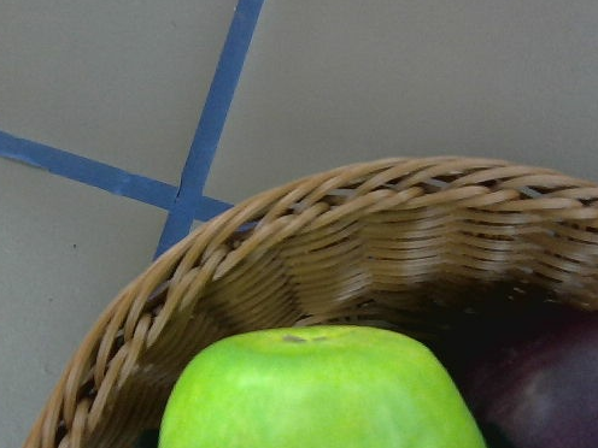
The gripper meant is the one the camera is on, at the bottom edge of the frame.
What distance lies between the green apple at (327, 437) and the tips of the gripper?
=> It's 1.0 inches.
